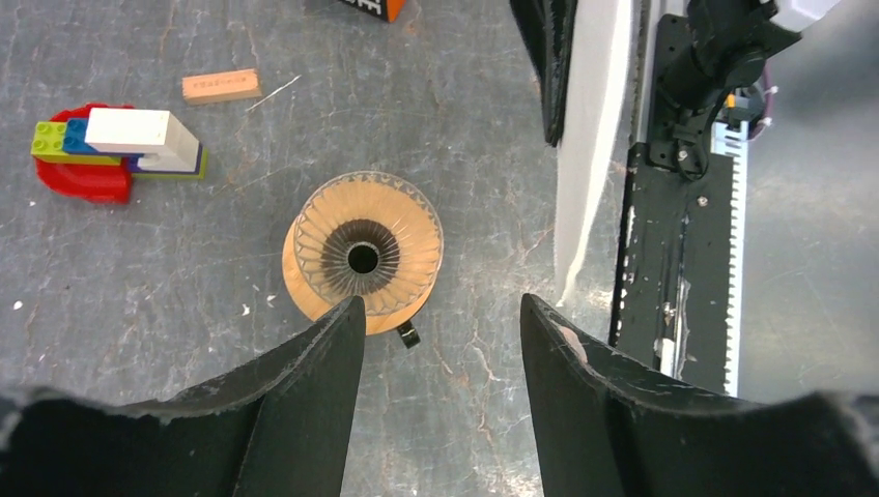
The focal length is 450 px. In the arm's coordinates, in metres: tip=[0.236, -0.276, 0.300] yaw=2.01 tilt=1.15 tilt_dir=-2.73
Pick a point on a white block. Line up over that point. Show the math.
White block: at (126, 129)
Going straight down, the gripper lands at: (431, 348)
Error right in the picture ≈ -0.257 m
Error up in the picture ≈ 0.176 m
Picture right, in the arm's axes = (cos(yaw), sin(yaw)) = (cos(2.01), sin(2.01)) = (-0.425, 0.905)
Picture up, in the arm's axes = (-sin(yaw), cos(yaw)) = (-0.905, -0.425)
Move = error right · picture right + error up · picture up = -0.257 · (-0.425, 0.905) + 0.176 · (-0.905, -0.425) = (-0.050, -0.307) m
Goal = tip + move = (0.236, -0.276) + (-0.050, -0.307) = (0.186, -0.583) m
Length of the move = √((-0.050)² + (-0.307)²) = 0.311 m
Lined up already (within 0.02 m)? 0.311 ≥ 0.02, so no
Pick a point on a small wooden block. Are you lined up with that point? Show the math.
Small wooden block: at (208, 88)
Going straight down, the gripper lands at: (431, 348)
Error right in the picture ≈ -0.228 m
Error up in the picture ≈ 0.260 m
Picture right, in the arm's axes = (cos(yaw), sin(yaw)) = (cos(2.01), sin(2.01)) = (-0.425, 0.905)
Picture up, in the arm's axes = (-sin(yaw), cos(yaw)) = (-0.905, -0.425)
Move = error right · picture right + error up · picture up = -0.228 · (-0.425, 0.905) + 0.260 · (-0.905, -0.425) = (-0.138, -0.317) m
Goal = tip + move = (0.236, -0.276) + (-0.138, -0.317) = (0.098, -0.593) m
Length of the move = √((-0.138)² + (-0.317)²) = 0.346 m
Lined up (within 0.02 m)? 0.346 ≥ 0.02, so no
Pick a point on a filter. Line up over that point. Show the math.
Filter: at (364, 235)
Going straight down, the gripper lands at: (431, 348)
Error right in the picture ≈ -0.054 m
Error up in the picture ≈ 0.083 m
Picture right, in the arm's axes = (cos(yaw), sin(yaw)) = (cos(2.01), sin(2.01)) = (-0.425, 0.905)
Picture up, in the arm's axes = (-sin(yaw), cos(yaw)) = (-0.905, -0.425)
Move = error right · picture right + error up · picture up = -0.054 · (-0.425, 0.905) + 0.083 · (-0.905, -0.425) = (-0.052, -0.084) m
Goal = tip + move = (0.236, -0.276) + (-0.052, -0.084) = (0.184, -0.360) m
Length of the move = √((-0.052)² + (-0.084)²) = 0.099 m
Lined up already (within 0.02 m)? 0.099 ≥ 0.02, so no
